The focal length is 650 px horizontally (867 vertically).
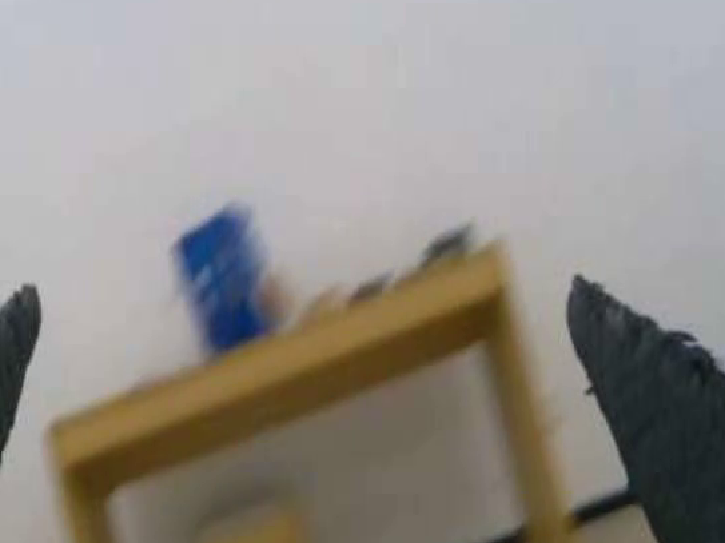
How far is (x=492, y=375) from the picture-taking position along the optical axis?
2242 mm

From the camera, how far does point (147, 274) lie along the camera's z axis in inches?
88.36

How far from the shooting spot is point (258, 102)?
7.676ft

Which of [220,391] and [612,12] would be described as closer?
[220,391]

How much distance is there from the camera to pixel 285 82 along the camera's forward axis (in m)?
2.355

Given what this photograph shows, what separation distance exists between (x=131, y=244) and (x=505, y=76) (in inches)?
55.11

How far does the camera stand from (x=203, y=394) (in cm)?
185.5

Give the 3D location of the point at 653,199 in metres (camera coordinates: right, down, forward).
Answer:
(0.974, -0.181, 2.424)

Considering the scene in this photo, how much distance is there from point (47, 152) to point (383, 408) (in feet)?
4.612

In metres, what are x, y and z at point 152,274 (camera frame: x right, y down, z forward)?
(-0.754, 0.005, 2.246)

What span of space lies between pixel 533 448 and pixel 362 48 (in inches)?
46.52

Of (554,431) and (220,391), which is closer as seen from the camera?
(220,391)

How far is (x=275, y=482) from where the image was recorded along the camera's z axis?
223.9 cm

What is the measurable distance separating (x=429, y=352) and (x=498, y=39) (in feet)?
2.875

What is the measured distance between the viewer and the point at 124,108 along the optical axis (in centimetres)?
229.0

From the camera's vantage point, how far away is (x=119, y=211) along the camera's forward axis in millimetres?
2254

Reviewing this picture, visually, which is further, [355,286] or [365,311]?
[355,286]

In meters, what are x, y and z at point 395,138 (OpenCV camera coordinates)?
(0.104, -0.353, 2.371)

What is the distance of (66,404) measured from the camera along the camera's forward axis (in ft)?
7.123

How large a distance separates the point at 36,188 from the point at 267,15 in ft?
3.184

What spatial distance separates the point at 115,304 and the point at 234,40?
840mm
